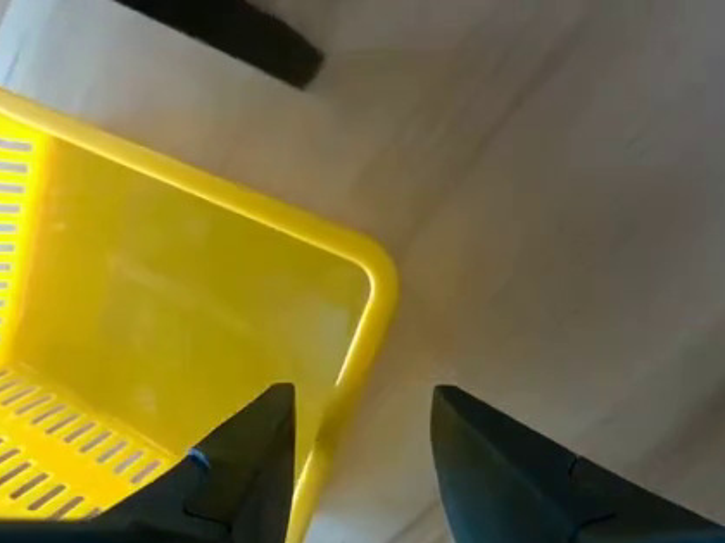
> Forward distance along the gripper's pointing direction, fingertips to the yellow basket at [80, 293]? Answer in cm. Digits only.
8.4
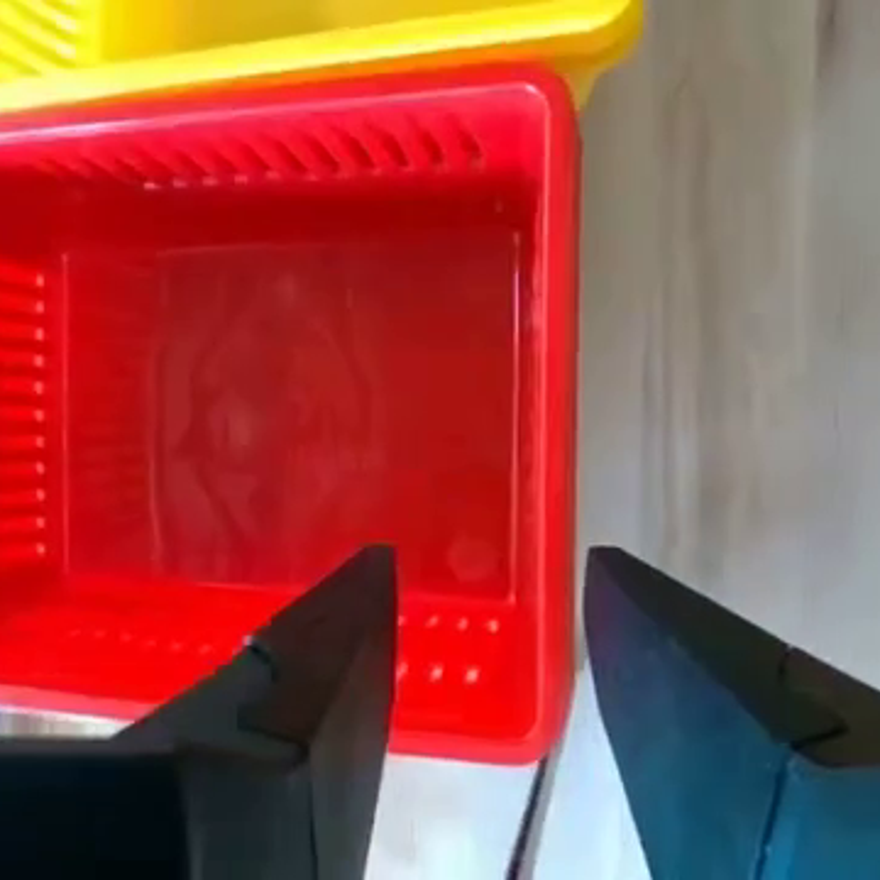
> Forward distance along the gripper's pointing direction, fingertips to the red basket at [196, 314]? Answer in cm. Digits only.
13.9
